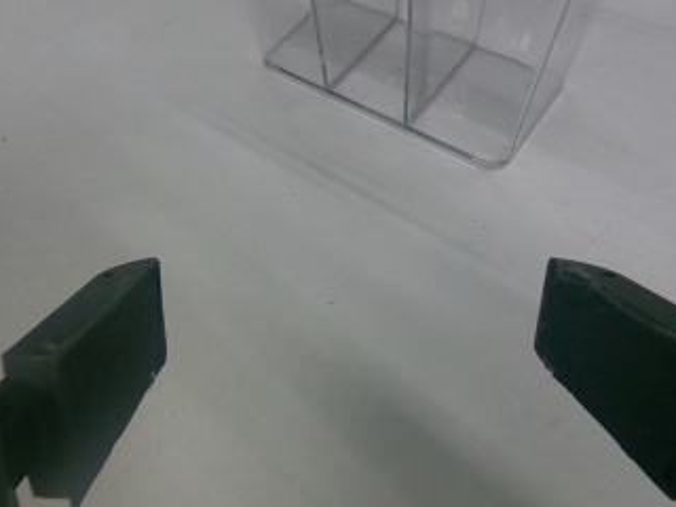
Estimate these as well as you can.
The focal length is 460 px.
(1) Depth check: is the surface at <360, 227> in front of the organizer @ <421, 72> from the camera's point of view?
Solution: Yes
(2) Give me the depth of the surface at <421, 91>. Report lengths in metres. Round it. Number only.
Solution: 0.20
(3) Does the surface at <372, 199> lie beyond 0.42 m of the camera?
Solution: No
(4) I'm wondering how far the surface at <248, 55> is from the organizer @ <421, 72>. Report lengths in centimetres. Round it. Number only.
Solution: 9
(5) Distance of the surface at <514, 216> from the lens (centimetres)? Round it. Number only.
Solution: 17
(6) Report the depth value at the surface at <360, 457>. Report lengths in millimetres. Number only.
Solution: 140
